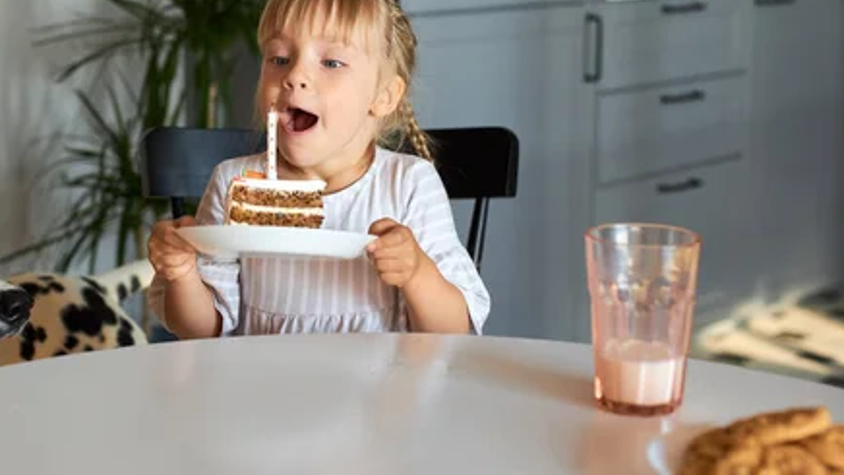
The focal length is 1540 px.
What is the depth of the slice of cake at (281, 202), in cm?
156.4
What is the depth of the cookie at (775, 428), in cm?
101.6
